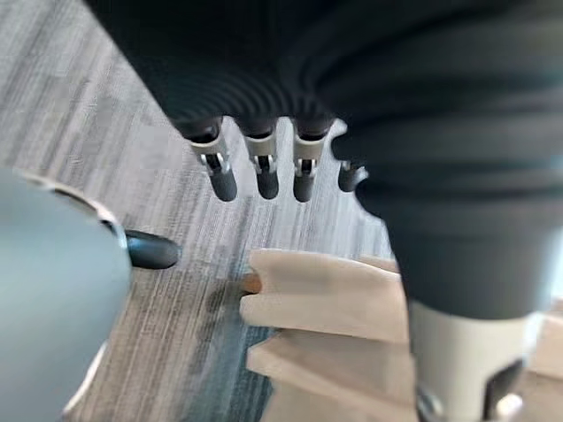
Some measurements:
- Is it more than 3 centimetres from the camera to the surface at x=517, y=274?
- Yes.
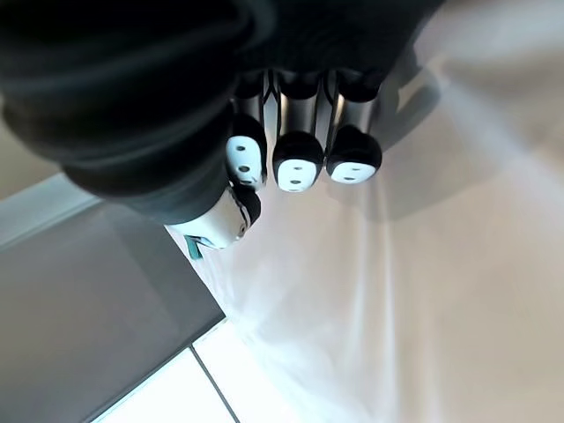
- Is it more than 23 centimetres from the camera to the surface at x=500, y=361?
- No.
